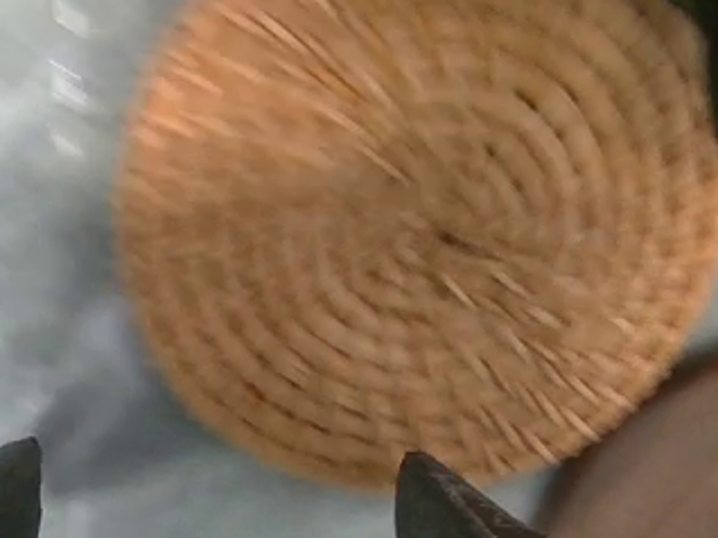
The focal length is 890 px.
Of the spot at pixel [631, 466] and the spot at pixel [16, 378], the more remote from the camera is the spot at pixel [631, 466].
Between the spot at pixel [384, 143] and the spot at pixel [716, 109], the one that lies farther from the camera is the spot at pixel [384, 143].
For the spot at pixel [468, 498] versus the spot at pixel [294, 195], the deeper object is the spot at pixel [294, 195].
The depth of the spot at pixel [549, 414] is 160 millimetres.
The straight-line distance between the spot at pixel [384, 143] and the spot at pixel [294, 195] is 16 millimetres.
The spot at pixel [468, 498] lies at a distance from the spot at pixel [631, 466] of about 60 millimetres.
